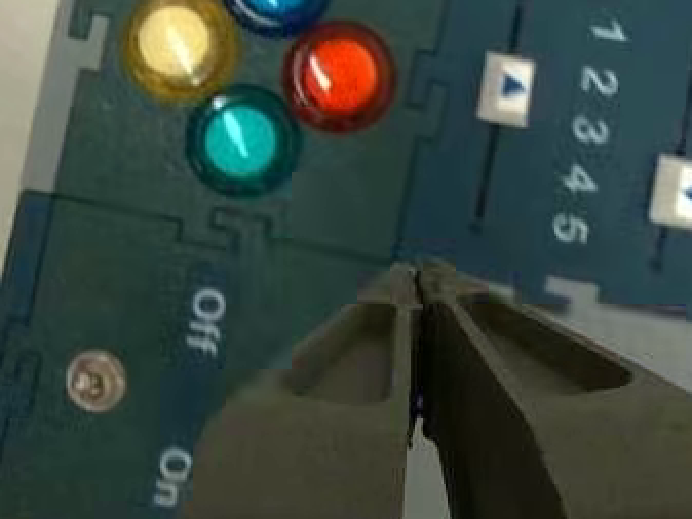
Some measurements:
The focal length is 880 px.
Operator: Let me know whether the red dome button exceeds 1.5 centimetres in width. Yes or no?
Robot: yes
